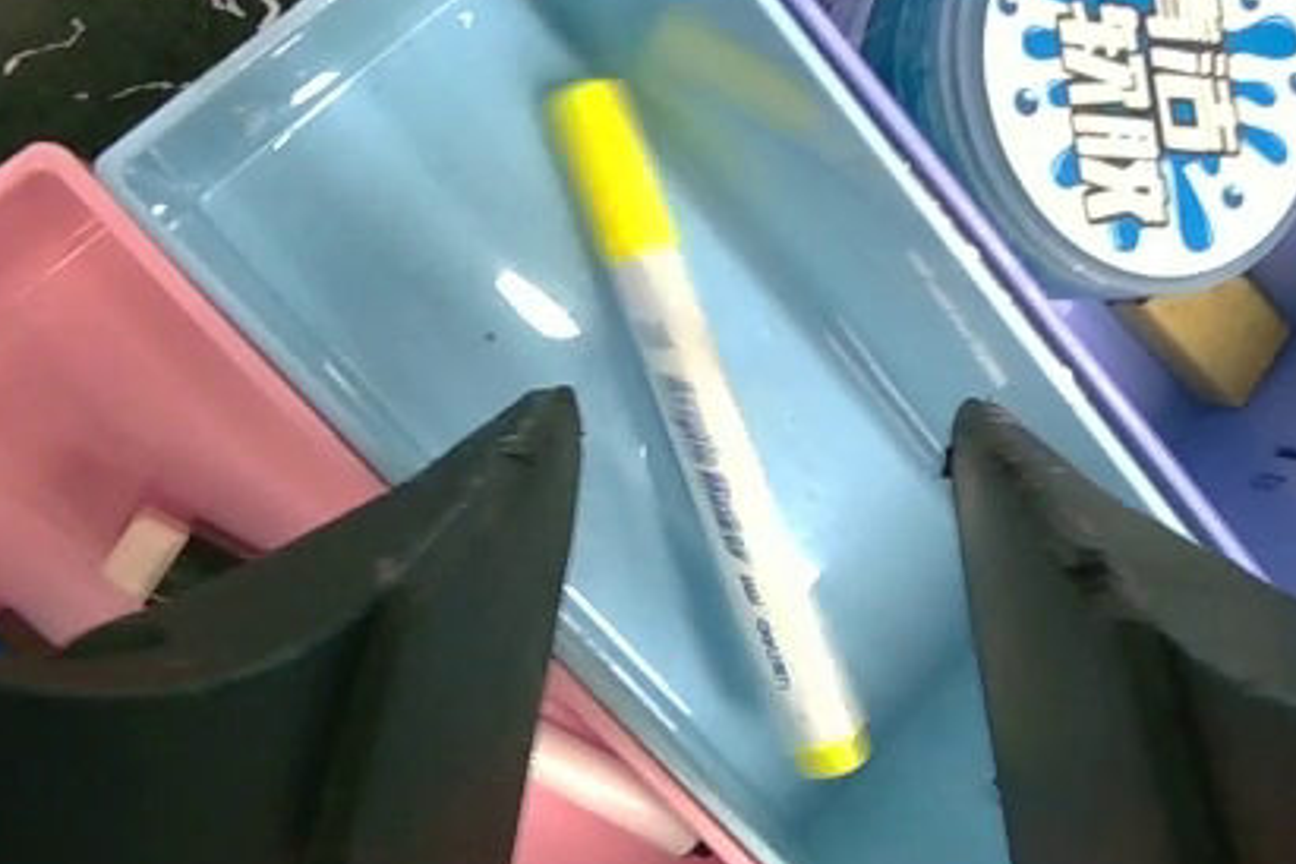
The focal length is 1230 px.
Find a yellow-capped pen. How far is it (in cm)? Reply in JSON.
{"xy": [597, 130], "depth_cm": 20.8}
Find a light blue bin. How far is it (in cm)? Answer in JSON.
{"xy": [361, 190], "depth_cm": 20.2}
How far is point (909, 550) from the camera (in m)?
0.237
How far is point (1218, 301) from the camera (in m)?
0.250
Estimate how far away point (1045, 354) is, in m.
0.169
